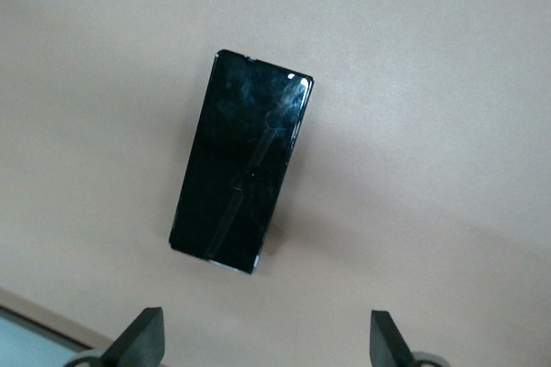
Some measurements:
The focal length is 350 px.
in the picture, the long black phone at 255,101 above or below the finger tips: above
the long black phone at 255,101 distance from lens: 23.5 centimetres
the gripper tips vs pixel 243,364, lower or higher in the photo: higher
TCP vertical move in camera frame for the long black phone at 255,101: up
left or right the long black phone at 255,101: left
